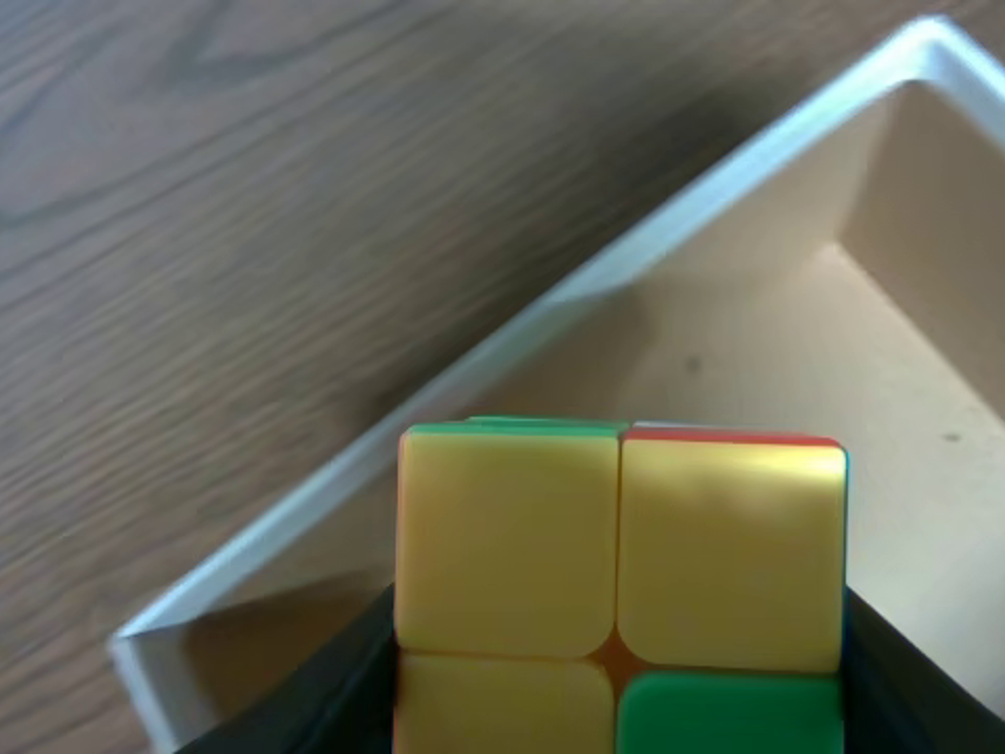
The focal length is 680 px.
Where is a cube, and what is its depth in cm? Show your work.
Location: (731, 553)
Opposite edges: (727, 667), (736, 435)
Size in the image = √((736 − 727)² + (667 − 435)²) = 232 px
Actual size ≈ 2.5 cm
Distance from the camera = focal length × actual size / size in the image = 680 × 2.5 / 232 = 7.3 cm
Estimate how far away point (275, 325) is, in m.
0.244
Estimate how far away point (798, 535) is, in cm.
7.5
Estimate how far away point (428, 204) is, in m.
0.243
